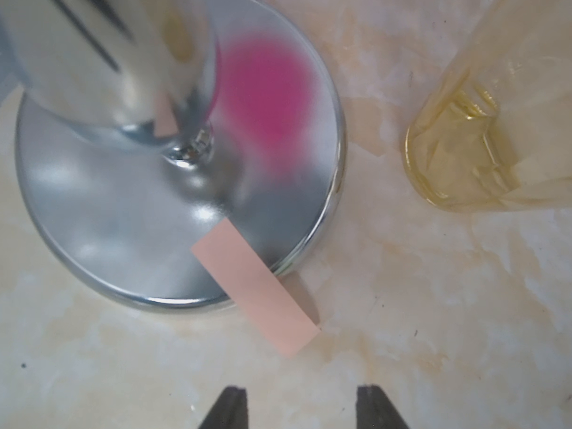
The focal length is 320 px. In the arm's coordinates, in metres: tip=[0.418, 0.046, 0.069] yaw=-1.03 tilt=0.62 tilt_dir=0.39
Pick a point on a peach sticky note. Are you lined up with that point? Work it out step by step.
Peach sticky note: pixel (255, 290)
Going straight down, the gripper lands at: (278, 344)
Error right in the picture ≈ -0.010 m
Error up in the picture ≈ 0.024 m
Picture right, in the arm's axes = (cos(yaw), sin(yaw)) = (cos(-1.03), sin(-1.03)) = (0.515, -0.857)
Picture up, in the arm's axes = (-sin(yaw), cos(yaw)) = (0.857, 0.515)
Move = error right · picture right + error up · picture up = -0.010 · (0.515, -0.857) + 0.024 · (0.857, 0.515) = (0.015, 0.021) m
New position = tip + move = (0.418, 0.046) + (0.015, 0.021) = (0.433, 0.067) m
Length of the move = √(0.015² + 0.021²) = 0.026 m
Lined up (within 0.02 m)? 0.026 ≥ 0.02, so no
